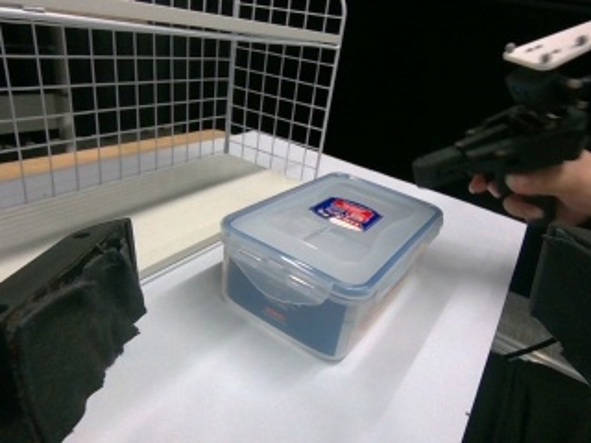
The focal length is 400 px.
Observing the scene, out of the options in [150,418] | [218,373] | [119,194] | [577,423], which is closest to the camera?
[150,418]

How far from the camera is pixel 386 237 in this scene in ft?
1.017

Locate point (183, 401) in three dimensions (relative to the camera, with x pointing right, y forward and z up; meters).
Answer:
(-0.065, 0.231, -0.104)

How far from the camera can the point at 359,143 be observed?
1242 millimetres

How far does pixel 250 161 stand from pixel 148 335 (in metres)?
0.349

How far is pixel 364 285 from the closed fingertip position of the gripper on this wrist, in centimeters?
14.6

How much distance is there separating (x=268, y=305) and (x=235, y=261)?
40 mm

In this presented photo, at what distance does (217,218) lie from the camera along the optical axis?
1.342 feet

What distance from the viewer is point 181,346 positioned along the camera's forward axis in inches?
10.57

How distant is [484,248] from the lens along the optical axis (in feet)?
1.557

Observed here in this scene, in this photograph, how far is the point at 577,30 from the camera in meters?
0.298

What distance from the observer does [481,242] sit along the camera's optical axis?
48.7cm

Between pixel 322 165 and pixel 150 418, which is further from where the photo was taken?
pixel 322 165

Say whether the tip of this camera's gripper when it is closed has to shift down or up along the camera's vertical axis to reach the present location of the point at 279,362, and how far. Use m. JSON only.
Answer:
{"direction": "down", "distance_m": 0.087}

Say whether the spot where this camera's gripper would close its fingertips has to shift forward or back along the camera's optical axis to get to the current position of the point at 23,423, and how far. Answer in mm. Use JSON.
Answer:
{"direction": "back", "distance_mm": 55}

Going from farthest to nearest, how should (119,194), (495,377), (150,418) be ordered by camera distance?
(119,194) → (495,377) → (150,418)

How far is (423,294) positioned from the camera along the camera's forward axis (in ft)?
1.208

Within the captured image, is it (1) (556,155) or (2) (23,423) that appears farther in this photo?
(1) (556,155)

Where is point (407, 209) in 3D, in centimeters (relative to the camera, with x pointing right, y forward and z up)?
(10.1, 36.1, 1.1)

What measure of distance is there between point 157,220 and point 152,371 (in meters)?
0.173

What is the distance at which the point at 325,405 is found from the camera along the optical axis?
24.4 cm

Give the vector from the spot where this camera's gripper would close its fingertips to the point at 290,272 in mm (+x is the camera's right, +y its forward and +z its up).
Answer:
(-13, 151, -26)

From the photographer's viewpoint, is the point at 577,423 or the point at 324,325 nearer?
the point at 324,325

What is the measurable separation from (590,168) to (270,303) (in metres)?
0.283

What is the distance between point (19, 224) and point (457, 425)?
1.223 feet

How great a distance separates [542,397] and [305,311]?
22.8 cm

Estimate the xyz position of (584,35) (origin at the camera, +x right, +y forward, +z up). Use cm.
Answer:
(20.9, 28.6, 13.4)
